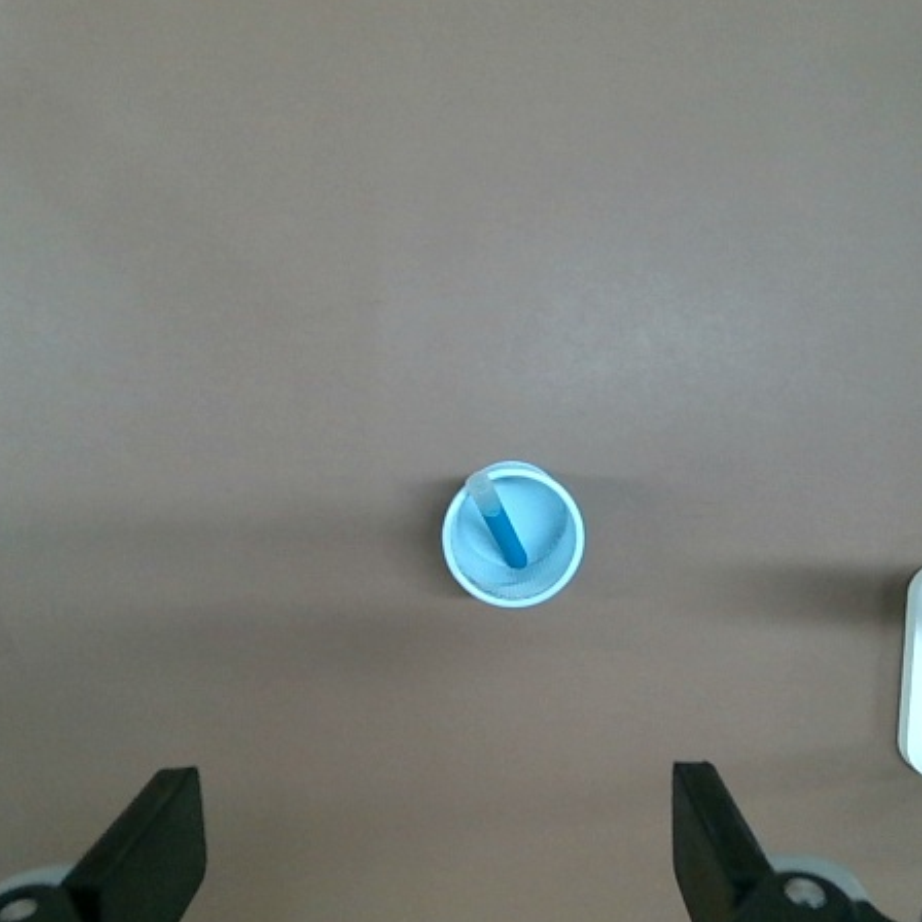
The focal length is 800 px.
How far is it, along the gripper's heading, from the fingertips to the cup @ (550, 575)? I need it in centimeters. Around 36.5 cm
Is the gripper going to be short of the marker @ (503, 527) even after moving 18 cm in the direction it points? Yes or no? Yes
Should the TCP slide left or right to align with the marker @ (503, 527)? Right
Before grasping the cup @ (550, 575), does the gripper need to go left? Yes or no? No
